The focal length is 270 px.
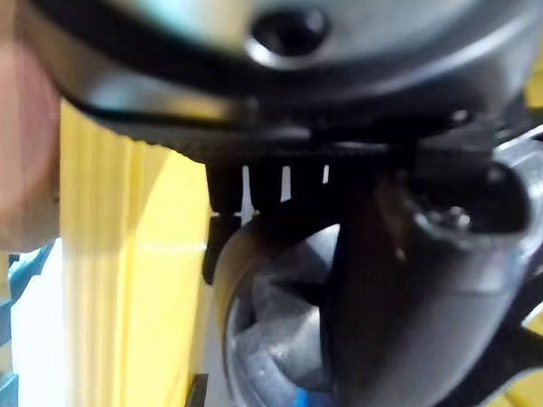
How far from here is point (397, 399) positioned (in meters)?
0.063

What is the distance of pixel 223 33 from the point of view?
0.045m

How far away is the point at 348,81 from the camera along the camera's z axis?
4.9 cm

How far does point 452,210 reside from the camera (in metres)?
0.046

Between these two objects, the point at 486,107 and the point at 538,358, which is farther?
the point at 538,358

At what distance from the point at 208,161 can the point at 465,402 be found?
0.156 metres

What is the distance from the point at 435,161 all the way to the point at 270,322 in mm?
67

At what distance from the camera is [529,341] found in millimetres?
127

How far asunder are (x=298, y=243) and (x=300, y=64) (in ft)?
0.151

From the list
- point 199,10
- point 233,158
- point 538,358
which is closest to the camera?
point 199,10

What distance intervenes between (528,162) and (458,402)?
0.364 feet

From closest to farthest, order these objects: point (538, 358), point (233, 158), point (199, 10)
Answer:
point (199, 10), point (233, 158), point (538, 358)

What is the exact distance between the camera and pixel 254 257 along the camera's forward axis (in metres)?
0.083

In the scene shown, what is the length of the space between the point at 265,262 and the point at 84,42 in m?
0.061

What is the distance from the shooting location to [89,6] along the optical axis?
4.2cm

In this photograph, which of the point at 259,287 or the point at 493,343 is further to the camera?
the point at 493,343

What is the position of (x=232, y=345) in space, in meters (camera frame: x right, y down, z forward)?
(-0.013, 0.046, 0.086)

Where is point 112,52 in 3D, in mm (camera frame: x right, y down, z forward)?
(-26, -25, 47)

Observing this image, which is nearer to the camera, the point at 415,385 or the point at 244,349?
the point at 415,385

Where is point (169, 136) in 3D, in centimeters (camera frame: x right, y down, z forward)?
(-2.2, -1.5, 6.1)

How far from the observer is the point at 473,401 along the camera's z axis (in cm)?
11.4

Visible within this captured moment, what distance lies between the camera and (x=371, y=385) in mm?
65
